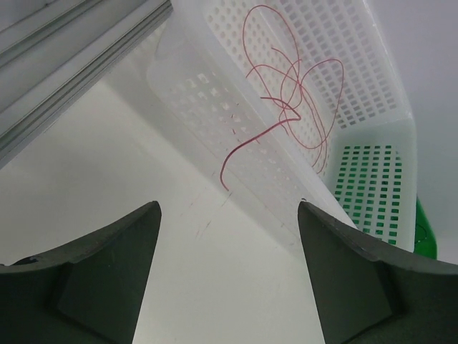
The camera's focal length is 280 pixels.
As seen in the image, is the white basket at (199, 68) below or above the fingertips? above
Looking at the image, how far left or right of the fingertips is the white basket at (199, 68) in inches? 0.6 in left
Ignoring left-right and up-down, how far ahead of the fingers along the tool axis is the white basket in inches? 2.5 in
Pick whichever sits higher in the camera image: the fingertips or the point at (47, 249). the fingertips
